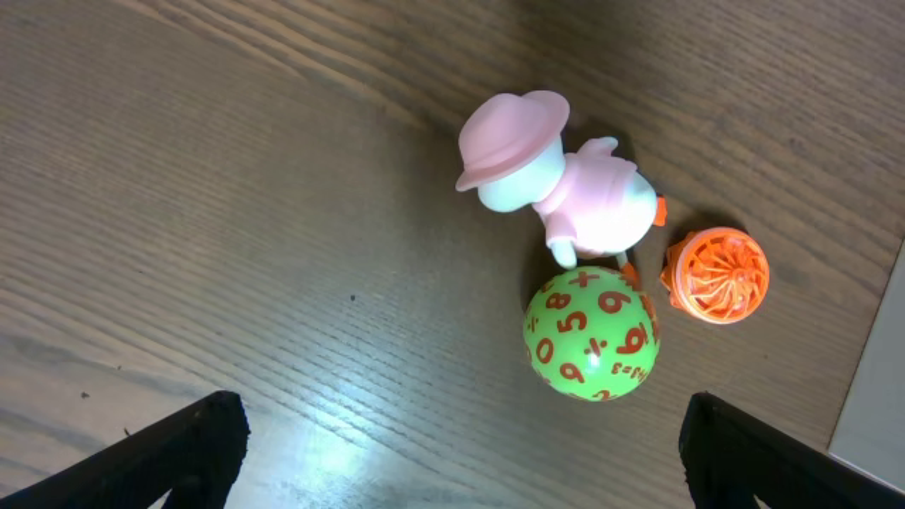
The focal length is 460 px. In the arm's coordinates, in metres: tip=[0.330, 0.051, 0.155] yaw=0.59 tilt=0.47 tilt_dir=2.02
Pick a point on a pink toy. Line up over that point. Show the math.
Pink toy: at (598, 207)
Going straight down, the gripper lands at: (432, 317)
Gap right in the picture ≈ 0.079 m
Gap up in the picture ≈ 0.059 m
Picture right, in the arm's axes = (cos(yaw), sin(yaw)) = (cos(0.59), sin(0.59)) = (0.831, 0.556)
Picture up, in the arm's axes = (-sin(yaw), cos(yaw)) = (-0.556, 0.831)
Move = gap right × picture right + gap up × picture up = 0.079 × (0.831, 0.556) + 0.059 × (-0.556, 0.831) = (0.033, 0.093) m
Target = tip + move = (0.330, 0.051) + (0.033, 0.093) = (0.363, 0.144) m
Distance to move = √(0.033² + 0.093²) = 0.099 m
Lined up to begin with (within 0.02 m)? 0.099 ≥ 0.02, so no
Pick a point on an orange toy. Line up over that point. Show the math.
Orange toy: at (714, 276)
Going straight down, the gripper lands at: (432, 317)
Gap right in the picture ≈ 0.149 m
Gap up in the picture ≈ 0.025 m
Picture right, in the arm's axes = (cos(yaw), sin(yaw)) = (cos(0.59), sin(0.59)) = (0.831, 0.556)
Picture up, in the arm's axes = (-sin(yaw), cos(yaw)) = (-0.556, 0.831)
Move = gap right × picture right + gap up × picture up = 0.149 × (0.831, 0.556) + 0.025 × (-0.556, 0.831) = (0.110, 0.104) m
Target = tip + move = (0.330, 0.051) + (0.110, 0.104) = (0.440, 0.155) m
Distance to move = √(0.110² + 0.104²) = 0.151 m
Lined up to begin with (within 0.02 m)? 0.151 ≥ 0.02, so no
